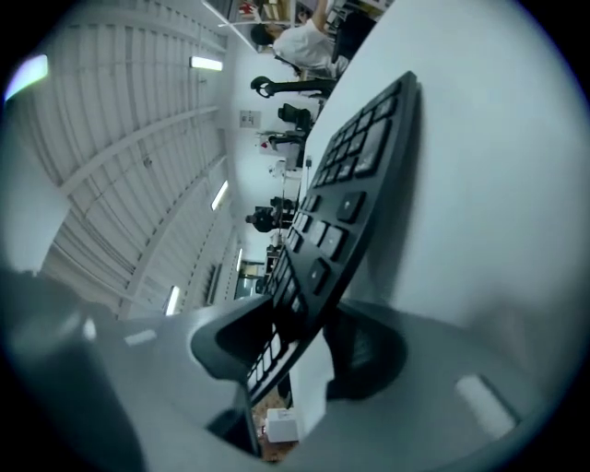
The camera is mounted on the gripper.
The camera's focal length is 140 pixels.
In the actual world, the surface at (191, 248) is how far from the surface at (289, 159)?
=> Just about 3.50 m.
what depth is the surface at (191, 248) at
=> Somewhere near 2.95 m.
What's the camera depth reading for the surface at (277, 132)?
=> Roughly 3.30 m from the viewpoint.
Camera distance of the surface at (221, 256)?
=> About 4.72 m.
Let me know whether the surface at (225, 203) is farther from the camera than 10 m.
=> No
